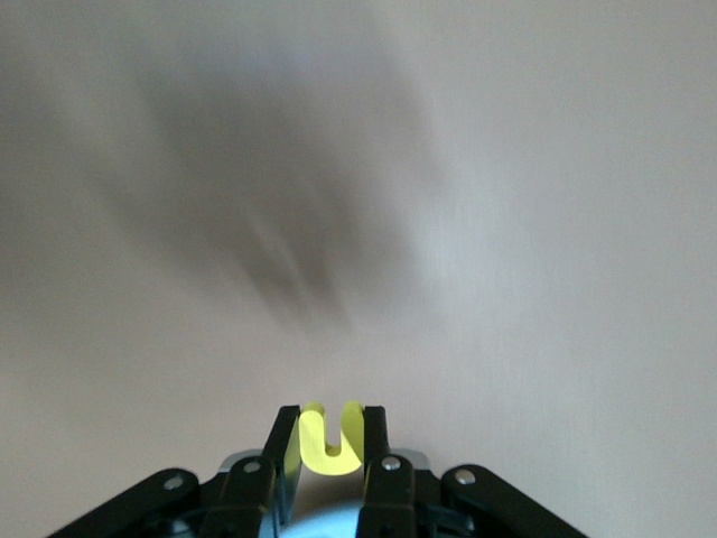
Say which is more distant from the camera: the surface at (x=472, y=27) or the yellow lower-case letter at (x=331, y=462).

the surface at (x=472, y=27)

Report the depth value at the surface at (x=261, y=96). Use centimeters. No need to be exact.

approximately 21 centimeters

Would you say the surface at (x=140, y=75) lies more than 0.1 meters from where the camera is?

yes

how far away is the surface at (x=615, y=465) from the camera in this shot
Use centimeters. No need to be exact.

approximately 26 centimeters

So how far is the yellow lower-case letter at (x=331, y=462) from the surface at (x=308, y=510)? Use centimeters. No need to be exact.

approximately 12 centimeters

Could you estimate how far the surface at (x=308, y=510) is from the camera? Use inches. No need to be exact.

approximately 10 inches

